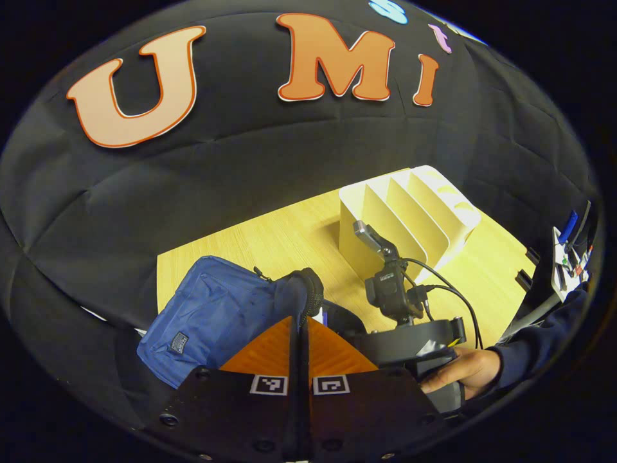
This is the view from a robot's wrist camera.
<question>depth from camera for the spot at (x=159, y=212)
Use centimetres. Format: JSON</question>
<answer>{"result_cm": 46.1}</answer>
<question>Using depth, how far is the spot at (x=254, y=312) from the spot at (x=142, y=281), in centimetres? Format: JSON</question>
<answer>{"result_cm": 48.4}</answer>
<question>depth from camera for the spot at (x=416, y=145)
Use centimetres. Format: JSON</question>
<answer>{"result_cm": 69.5}</answer>
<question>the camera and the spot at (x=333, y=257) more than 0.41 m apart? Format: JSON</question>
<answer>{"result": true}</answer>
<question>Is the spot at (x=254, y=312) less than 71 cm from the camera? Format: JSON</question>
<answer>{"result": true}</answer>
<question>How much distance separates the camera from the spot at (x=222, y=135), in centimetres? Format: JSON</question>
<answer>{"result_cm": 40.2}</answer>
